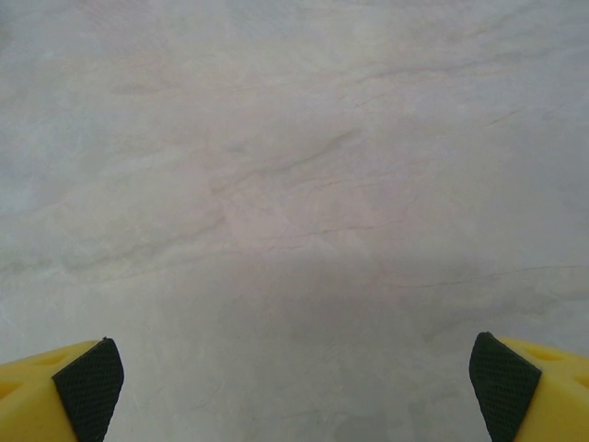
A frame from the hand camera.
Query: Check which of the spot at (86, 50) and the spot at (338, 276) is farther from the camera.
Result: The spot at (86, 50) is further away.
Query: Work out how far the spot at (252, 304) is from the camera's viewpoint. A rough figure will do.
Result: Around 173 millimetres.
Query: Which is nearer to us in this shot, the spot at (338, 62) or the spot at (429, 366)?
Result: Going with the spot at (429, 366).
Query: Any idea how far the spot at (338, 62) is from the spot at (537, 424)? A rough figure will do.
Result: 250 millimetres
Query: Let me know the depth of the spot at (358, 100). A rough figure will do.
Result: 239 millimetres or so.
Query: How much is the distance from the spot at (86, 50) to the spot at (252, 304)? A rough figure will do.
Result: Somewhere around 300 millimetres.
Query: distance from camera to the spot at (537, 424)? A rough figure will do.
Result: 70 millimetres or so.
